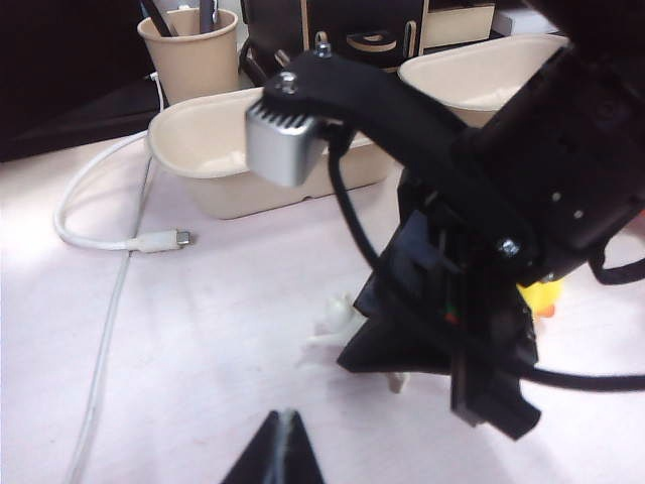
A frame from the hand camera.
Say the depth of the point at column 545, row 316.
0.237 meters
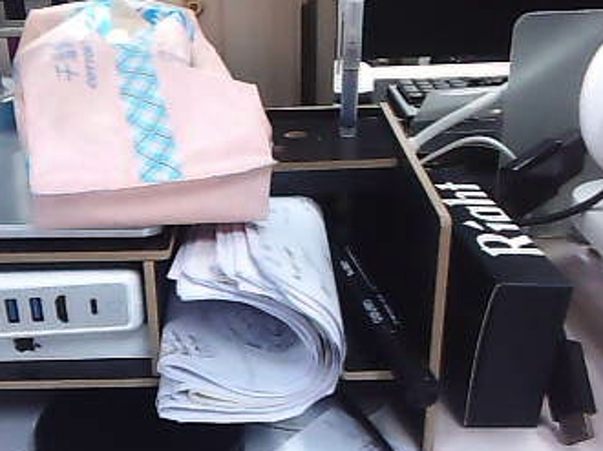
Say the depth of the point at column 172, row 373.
0.344 meters
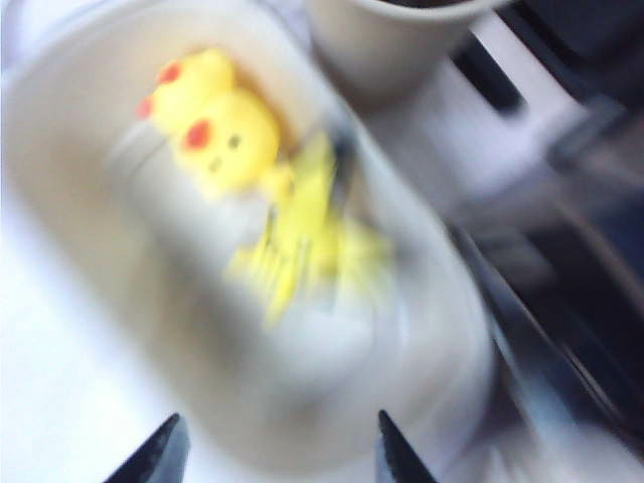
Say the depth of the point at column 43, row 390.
0.193 meters
